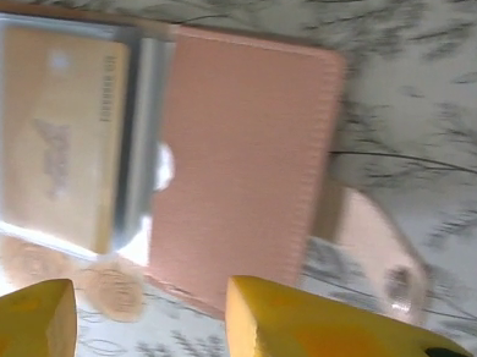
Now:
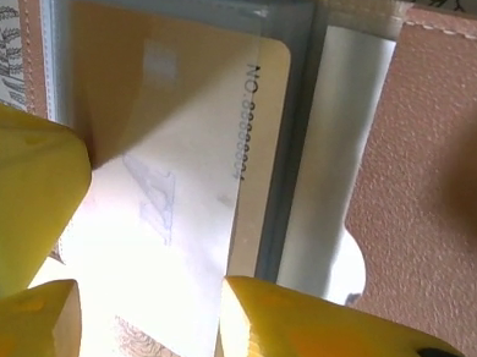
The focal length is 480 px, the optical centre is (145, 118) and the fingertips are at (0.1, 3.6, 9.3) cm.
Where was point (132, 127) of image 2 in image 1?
[41, 101]
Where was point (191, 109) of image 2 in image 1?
[76, 85]
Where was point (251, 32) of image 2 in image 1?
[108, 40]
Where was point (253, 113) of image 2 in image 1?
[112, 82]
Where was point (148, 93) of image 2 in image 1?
[51, 79]
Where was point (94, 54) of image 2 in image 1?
[18, 59]
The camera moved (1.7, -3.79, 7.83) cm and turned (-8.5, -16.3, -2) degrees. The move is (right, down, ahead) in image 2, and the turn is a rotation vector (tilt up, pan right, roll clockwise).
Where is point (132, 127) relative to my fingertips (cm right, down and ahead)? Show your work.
In image 1: (41, 101)
Lens distortion: small
With the camera's turn undone = (41, 101) rotated by (8.5, 16.3, 2) degrees = (181, 28)
Parallax in y = 28 - 127 = -99 px
Pixels from centre = 28 - 118 = -90 px
Depth = (focal length * move down - pixels from centre * move ahead) / parallax = (480 * (-3.79) - (-90) * 7.83) / (-99) = (-1819.2 - (-704.7)) / (-99) = -1114.5 / (-99) = 11.3 cm
Right of the camera = (x - centre x) * depth / focal length = (132 - 145) * 11.3 / 480 = -0.3 cm
Down from the camera = (y - centre y) * depth / focal length = (127 - 118) * 11.3 / 480 = 0.2 cm
From the fingertips = (right, down, depth) - fingertips = (-0.3, 0.2, 11.3) - (0.1, 3.6, 9.3) = (-0.4, -3.4, 2.0) cm
Between the fingers? no
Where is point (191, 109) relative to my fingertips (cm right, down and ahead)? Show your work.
In image 1: (76, 85)
Lens distortion: small
With the camera's turn undone = (76, 85) rotated by (8.5, 16.3, 2) degrees = (216, 12)
Parallax in y = 12 - 109 = -97 px
Pixels from centre = 12 - 118 = -106 px
Depth = (focal length * move down - pixels from centre * move ahead) / parallax = (480 * (-3.79) - (-106) * 7.83) / (-97) = (-1819.2 - (-829.98)) / (-97) = -989.22 / (-97) = 10.2 cm
Right of the camera = (x - centre x) * depth / focal length = (191 - 145) * 10.2 / 480 = 1.0 cm
Down from the camera = (y - centre y) * depth / focal length = (109 - 118) * 10.2 / 480 = -0.2 cm
From the fingertips = (right, down, depth) - fingertips = (1.0, -0.2, 10.2) - (0.1, 3.6, 9.3) = (0.9, -3.8, 0.9) cm
Between the fingers? no
